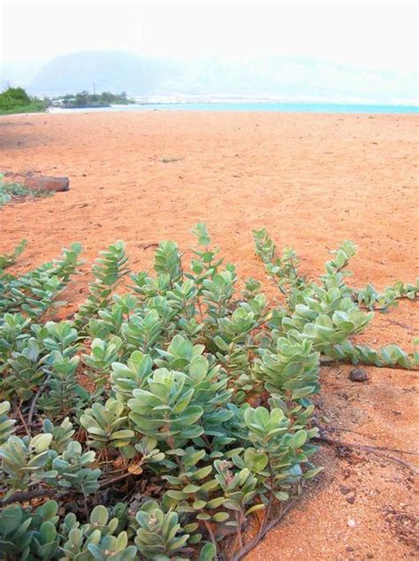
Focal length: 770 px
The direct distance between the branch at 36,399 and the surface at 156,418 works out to 1.1 feet.
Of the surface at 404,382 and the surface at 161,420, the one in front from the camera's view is the surface at 161,420.
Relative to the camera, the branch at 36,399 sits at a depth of 5.3 feet.
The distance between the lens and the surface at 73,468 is 4.6 feet.
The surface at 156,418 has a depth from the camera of 4.6 feet.
